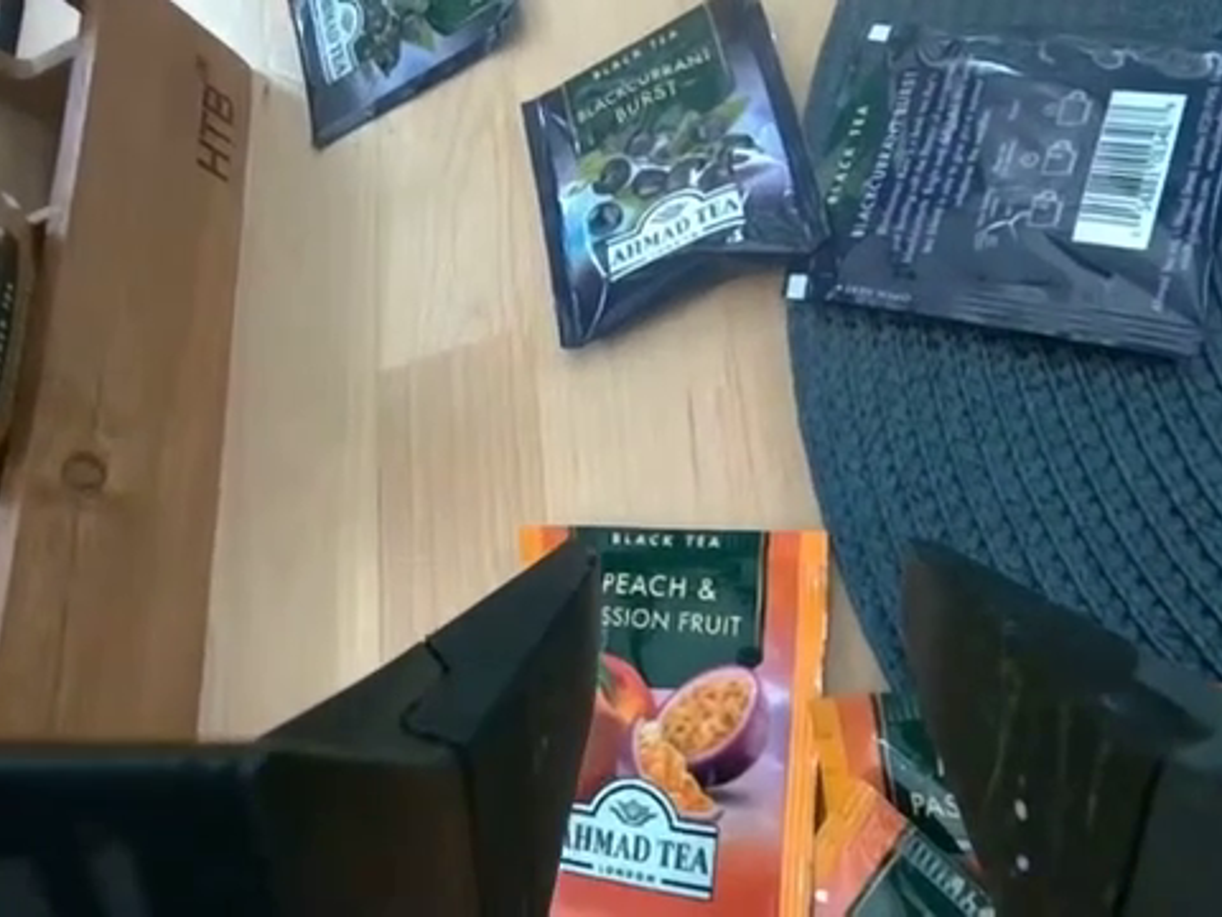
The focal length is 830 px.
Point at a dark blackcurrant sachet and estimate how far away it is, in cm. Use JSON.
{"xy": [663, 187], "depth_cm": 18.7}
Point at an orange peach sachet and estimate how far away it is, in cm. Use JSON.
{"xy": [670, 727], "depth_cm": 15.3}
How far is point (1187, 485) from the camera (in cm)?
13.5
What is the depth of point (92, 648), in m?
0.18
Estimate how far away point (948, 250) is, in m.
0.16
